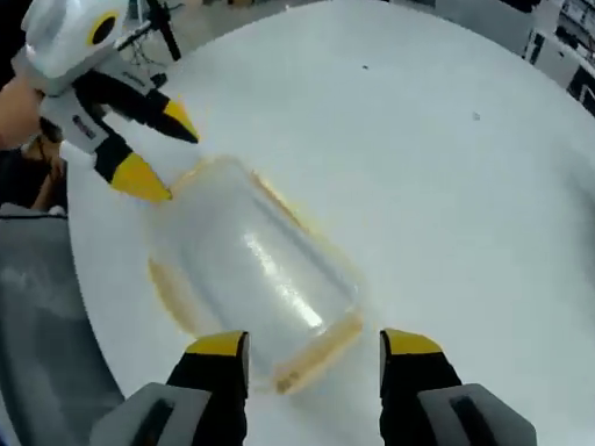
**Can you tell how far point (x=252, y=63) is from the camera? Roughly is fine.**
approx. 43 centimetres

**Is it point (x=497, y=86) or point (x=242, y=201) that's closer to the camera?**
point (x=242, y=201)

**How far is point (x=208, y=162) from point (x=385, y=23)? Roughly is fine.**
approx. 63 centimetres

